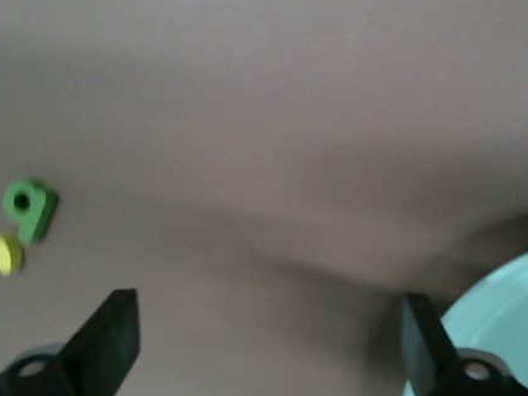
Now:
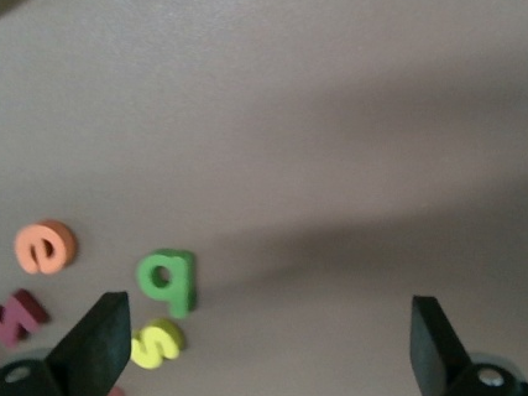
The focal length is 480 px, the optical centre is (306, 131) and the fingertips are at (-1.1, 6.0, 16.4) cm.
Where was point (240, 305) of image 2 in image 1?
[77, 255]
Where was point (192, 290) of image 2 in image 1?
[44, 225]
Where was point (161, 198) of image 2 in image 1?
[50, 138]
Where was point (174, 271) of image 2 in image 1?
[35, 203]
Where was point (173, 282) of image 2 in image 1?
[30, 212]
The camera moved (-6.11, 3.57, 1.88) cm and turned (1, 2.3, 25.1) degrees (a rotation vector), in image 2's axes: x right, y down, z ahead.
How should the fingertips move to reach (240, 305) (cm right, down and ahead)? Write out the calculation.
Match in image 1: (77, 255)
Lens distortion: small
Corrected for the turn = (77, 255) rotated by (-1, -2.3, -25.1) degrees = (130, 358)
Parallax in x = 130 - 240 = -110 px
Pixels from centre = 130 - 306 = -176 px
Depth = (focal length * move right - pixels from centre * move ahead) / parallax = (480 * (-6.11) - (-176) * 1.88) / (-110) = (-2932.8 - (-330.88)) / (-110) = -2601.92 / (-110) = 23.7 cm
Right of the camera = (x - centre x) * depth / focal length = (240 - 306) * 23.7 / 480 = -3.3 cm
Down from the camera = (y - centre y) * depth / focal length = (305 - 131) * 23.7 / 480 = 8.6 cm
Offset = (right, down, depth) - fingertips = (-3.3, 8.6, 23.7) - (-1.1, 6.0, 16.4) = (-2.2, 2.6, 7.3) cm
Would the fingertips close on that exact spot? no
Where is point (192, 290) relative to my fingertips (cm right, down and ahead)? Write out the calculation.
Match in image 1: (44, 225)
Lens distortion: small
Corrected for the turn = (44, 225) rotated by (-1, -2.3, -25.1) degrees = (86, 345)
Parallax in x = 86 - 192 = -106 px
Pixels from centre = 86 - 306 = -220 px
Depth = (focal length * move right - pixels from centre * move ahead) / parallax = (480 * (-6.11) - (-220) * 1.88) / (-106) = (-2932.8 - (-413.6)) / (-106) = -2519.2 / (-106) = 23.8 cm
Right of the camera = (x - centre x) * depth / focal length = (192 - 306) * 23.8 / 480 = -5.7 cm
Down from the camera = (y - centre y) * depth / focal length = (290 - 131) * 23.8 / 480 = 7.9 cm
Offset = (right, down, depth) - fingertips = (-5.7, 7.9, 23.8) - (-1.1, 6.0, 16.4) = (-4.6, 1.9, 7.4) cm
Would the fingertips close on that exact spot? no
